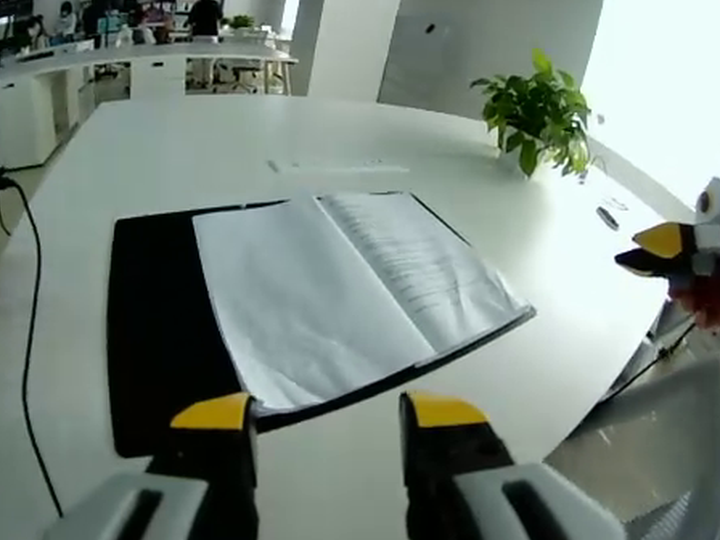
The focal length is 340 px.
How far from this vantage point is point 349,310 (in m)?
0.347

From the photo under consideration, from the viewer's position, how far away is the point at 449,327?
13.98 inches

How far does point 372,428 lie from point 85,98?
442.3 centimetres

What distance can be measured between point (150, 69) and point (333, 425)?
238.9 centimetres

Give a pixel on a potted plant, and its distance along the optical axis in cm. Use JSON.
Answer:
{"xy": [540, 113], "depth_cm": 75.7}

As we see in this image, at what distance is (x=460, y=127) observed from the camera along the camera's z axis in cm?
122.7

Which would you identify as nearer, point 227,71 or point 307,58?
point 307,58

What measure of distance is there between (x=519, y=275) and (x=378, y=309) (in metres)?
0.267

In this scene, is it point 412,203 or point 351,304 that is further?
point 412,203

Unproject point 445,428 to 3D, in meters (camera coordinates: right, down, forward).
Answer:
(0.026, 0.046, 0.089)

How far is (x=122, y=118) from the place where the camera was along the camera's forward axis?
65.2 cm

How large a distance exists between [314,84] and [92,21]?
4304mm

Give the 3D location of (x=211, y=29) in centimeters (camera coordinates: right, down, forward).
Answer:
(-186.5, -308.6, 325.0)

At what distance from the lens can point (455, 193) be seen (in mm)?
665

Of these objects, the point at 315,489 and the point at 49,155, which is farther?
the point at 49,155

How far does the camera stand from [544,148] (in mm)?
798

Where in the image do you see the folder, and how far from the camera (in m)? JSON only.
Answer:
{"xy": [155, 338], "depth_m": 0.267}

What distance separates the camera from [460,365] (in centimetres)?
33.2

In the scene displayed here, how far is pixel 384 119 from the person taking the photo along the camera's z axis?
1.017 m
